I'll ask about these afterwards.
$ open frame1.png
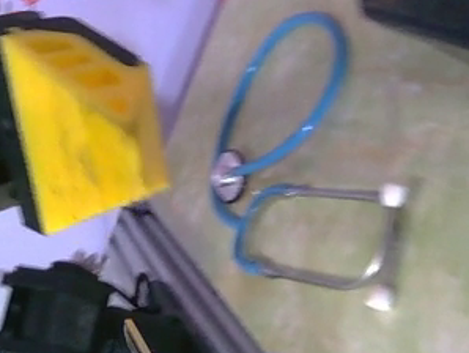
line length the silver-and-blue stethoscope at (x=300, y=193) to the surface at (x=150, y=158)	31cm
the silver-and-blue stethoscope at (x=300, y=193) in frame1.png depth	43cm
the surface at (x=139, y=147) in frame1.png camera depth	13cm
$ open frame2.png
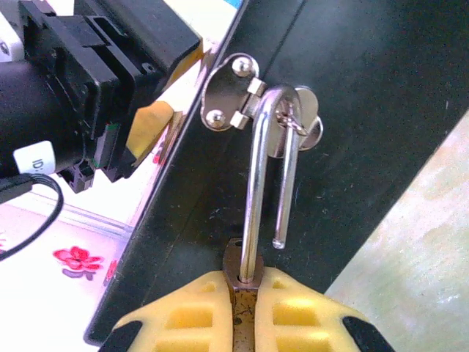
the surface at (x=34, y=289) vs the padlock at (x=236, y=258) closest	the padlock at (x=236, y=258)
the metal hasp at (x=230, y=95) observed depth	9cm
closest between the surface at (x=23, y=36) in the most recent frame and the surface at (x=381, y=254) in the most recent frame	the surface at (x=381, y=254) in the most recent frame
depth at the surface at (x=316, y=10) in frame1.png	50cm
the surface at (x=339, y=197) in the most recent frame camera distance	11cm
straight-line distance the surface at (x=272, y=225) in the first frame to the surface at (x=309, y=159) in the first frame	6cm
